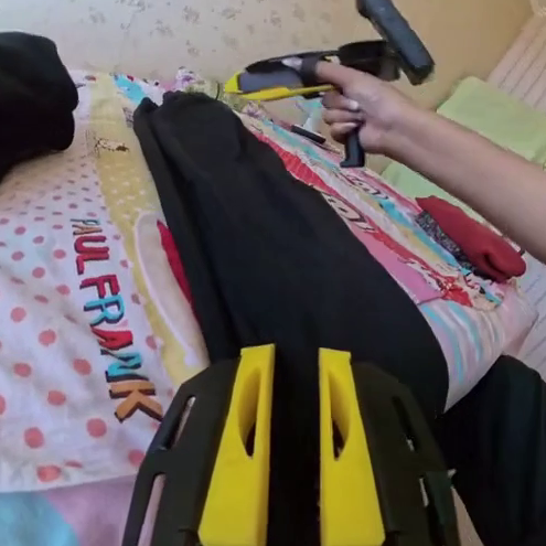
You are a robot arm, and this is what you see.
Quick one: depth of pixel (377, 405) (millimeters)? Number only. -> 85
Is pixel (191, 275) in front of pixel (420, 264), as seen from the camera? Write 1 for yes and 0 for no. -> 1
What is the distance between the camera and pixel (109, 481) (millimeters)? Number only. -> 93
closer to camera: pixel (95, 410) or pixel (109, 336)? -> pixel (95, 410)
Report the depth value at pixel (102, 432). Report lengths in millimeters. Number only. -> 105
